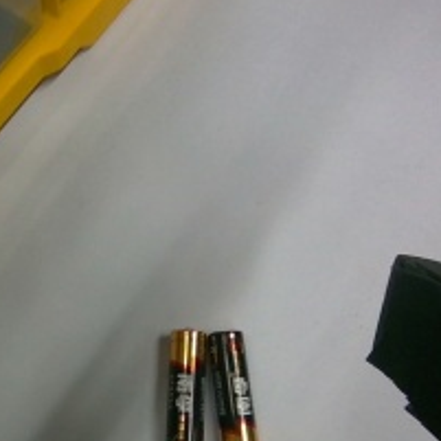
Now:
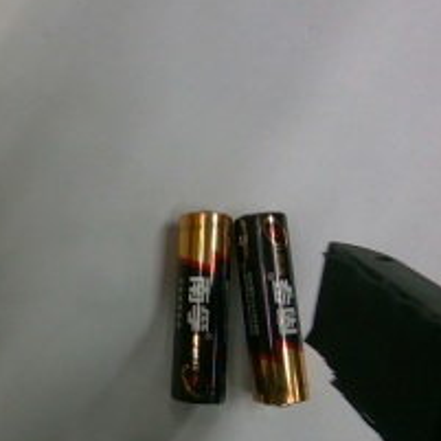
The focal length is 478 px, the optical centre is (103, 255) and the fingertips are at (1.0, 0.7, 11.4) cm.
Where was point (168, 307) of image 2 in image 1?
[162, 395]
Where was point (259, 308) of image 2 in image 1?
[225, 396]
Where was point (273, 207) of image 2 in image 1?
[233, 327]
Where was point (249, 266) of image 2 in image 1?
[217, 367]
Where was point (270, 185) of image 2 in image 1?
[232, 312]
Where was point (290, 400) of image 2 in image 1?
out of view
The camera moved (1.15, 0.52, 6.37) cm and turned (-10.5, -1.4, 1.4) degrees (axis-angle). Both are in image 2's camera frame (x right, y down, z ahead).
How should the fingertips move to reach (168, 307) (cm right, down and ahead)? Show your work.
In image 1: (162, 395)
Lens distortion: small
Corrected for the turn = (162, 395) rotated by (10.5, 1.4, -1.4) degrees = (174, 303)
Parallax in x = 174 − 168 = 6 px, too small to triangulate
Depth ≈ 13.4 cm
Right of the camera = (x − centre x) × depth / focal length = (168 − 103) × 13.4 / 478 = 1.8 cm
Down from the camera = (y − centre y) × depth / focal length = (307 − 255) × 13.4 / 478 = 1.5 cm
From the fingertips = (right, down, depth) − fingertips = (1.8, 1.5, 13.4) − (1.0, 0.7, 11.4) = (0.8, 0.8, 2.0) cm
Would the fingertips close on that exact spot? no
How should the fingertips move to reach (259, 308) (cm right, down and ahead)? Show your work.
In image 1: (225, 396)
Lens distortion: small
Corrected for the turn = (225, 396) rotated by (10.5, 1.4, -1.4) degrees = (235, 302)
Parallax in x = 235 − 259 = -24 px
Pixels from centre = 235 − 103 = 132 px
Depth = (focal length × move right − pixels from centre × move ahead) / parallax = (478 × 1.15 − 132 × 6.37) / (-24) = (549.7 − 840.84) / (-24) = -291.14 / (-24) = 12.1 cm
Right of the camera = (x − centre x) × depth / focal length = (259 − 103) × 12.1 / 478 = 3.9 cm
Down from the camera = (y − centre y) × depth / focal length = (308 − 255) × 12.1 / 478 = 1.3 cm
From the fingertips = (right, down, depth) − fingertips = (3.9, 1.3, 12.1) − (1.0, 0.7, 11.4) = (2.9, 0.6, 0.7) cm
Would the fingertips close on that exact spot? maybe
